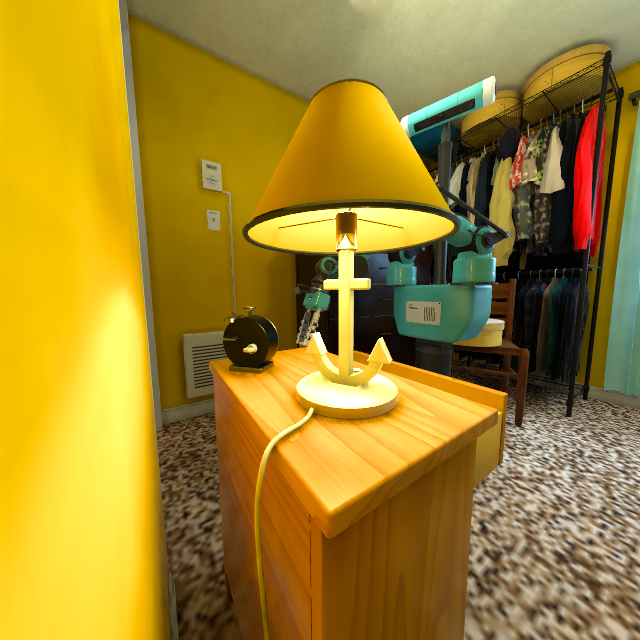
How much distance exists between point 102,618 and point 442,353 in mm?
1221

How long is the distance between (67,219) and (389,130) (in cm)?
28.5

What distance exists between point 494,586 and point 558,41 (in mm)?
2504

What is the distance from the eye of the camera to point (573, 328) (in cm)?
147.3

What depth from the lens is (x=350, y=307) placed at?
34.8 cm

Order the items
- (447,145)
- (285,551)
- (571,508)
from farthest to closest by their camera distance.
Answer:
(447,145) → (571,508) → (285,551)

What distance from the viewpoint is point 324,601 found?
20.0cm

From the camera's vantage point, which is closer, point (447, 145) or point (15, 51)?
point (15, 51)

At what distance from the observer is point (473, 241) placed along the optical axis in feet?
3.061

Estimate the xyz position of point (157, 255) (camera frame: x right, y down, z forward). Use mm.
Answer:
(-898, -356, 1351)

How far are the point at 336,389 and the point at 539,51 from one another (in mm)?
2324

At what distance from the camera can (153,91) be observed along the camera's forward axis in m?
1.280

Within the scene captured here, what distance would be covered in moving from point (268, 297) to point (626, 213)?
232.3 cm

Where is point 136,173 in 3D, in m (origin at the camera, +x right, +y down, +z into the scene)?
(-0.909, -0.726, 1.211)

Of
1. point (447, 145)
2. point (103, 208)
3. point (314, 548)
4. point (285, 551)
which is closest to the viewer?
point (103, 208)

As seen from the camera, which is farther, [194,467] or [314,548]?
[194,467]

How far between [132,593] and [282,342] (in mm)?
1682

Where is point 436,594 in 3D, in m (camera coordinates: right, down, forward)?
(0.147, 0.346, 0.308)

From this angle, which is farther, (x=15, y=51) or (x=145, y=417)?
(x=145, y=417)

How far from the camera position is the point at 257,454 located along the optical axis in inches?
12.49

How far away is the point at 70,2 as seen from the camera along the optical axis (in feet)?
0.375

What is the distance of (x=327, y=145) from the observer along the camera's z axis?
0.799 feet

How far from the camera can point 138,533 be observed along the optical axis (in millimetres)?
188
